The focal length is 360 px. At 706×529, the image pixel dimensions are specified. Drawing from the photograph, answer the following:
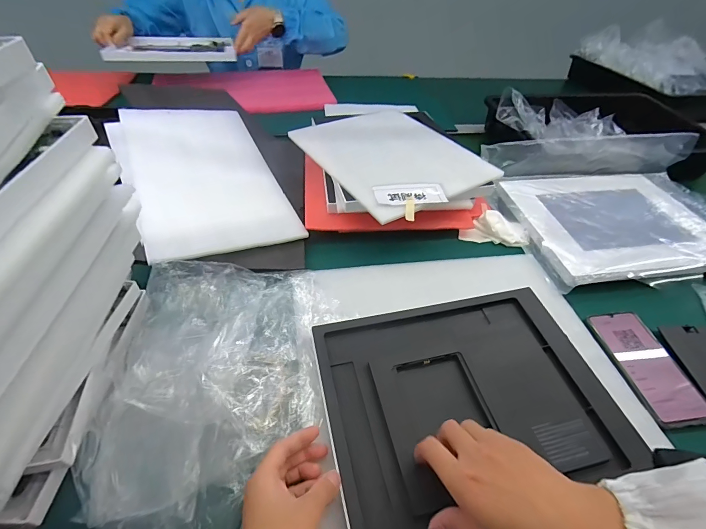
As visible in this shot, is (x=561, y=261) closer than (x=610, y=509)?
No

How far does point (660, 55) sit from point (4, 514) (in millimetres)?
1468

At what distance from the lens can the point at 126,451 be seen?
342 mm

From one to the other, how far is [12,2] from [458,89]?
1218 mm

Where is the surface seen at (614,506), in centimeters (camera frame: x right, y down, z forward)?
(16.5, 15.3, 22.8)

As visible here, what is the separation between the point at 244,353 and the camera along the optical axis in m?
0.40

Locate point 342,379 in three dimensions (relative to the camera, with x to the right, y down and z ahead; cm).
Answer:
(-1.2, 12.7, 39.7)

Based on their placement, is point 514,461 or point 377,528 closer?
point 514,461

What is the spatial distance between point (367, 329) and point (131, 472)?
0.27 metres

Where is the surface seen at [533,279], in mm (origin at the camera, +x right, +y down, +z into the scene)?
(265, 23, 531)

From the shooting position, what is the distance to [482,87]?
3.484ft

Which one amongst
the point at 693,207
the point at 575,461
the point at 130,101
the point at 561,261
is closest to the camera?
the point at 575,461

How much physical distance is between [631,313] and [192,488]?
0.56m

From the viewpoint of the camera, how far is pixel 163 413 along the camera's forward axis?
363mm

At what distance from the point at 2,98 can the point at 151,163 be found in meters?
0.35

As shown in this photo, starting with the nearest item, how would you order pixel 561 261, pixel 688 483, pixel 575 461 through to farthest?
pixel 688 483, pixel 575 461, pixel 561 261

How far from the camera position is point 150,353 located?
0.41 m

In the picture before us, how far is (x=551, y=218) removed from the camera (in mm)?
596

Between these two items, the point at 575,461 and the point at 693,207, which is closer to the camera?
the point at 575,461

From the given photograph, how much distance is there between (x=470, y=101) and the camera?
1107mm

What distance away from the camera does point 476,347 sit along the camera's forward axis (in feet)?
1.39

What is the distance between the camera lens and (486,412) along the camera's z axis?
374 millimetres

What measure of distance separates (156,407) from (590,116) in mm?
881
